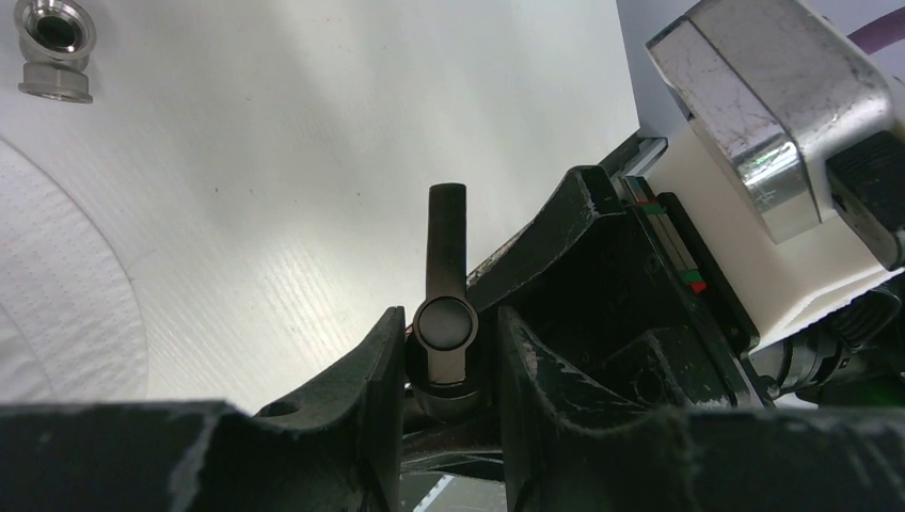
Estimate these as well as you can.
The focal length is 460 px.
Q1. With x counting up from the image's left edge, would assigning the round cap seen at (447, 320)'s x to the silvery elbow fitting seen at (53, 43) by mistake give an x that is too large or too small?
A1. too large

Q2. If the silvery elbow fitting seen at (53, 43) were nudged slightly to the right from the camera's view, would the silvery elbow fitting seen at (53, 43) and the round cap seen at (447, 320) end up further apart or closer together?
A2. closer together

